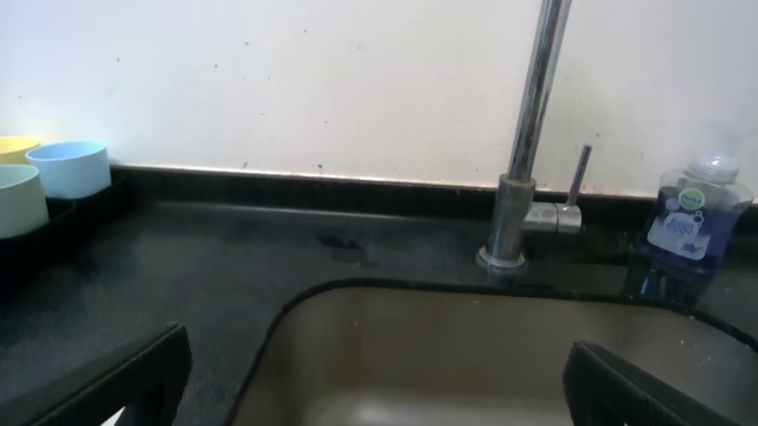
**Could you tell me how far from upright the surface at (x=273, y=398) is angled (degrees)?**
5

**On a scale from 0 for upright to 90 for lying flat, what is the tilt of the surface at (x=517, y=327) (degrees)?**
4

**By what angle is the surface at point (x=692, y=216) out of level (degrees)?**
90

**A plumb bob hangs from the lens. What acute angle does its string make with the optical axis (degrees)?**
62

